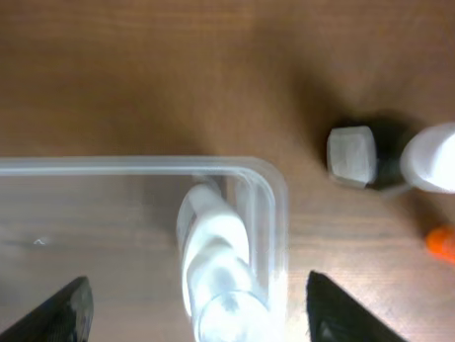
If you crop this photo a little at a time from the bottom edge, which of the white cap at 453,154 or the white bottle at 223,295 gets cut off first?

the white bottle

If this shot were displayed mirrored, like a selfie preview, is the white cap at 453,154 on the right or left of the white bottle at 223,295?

left

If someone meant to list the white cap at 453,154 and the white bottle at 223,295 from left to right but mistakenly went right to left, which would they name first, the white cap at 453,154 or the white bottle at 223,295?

the white cap

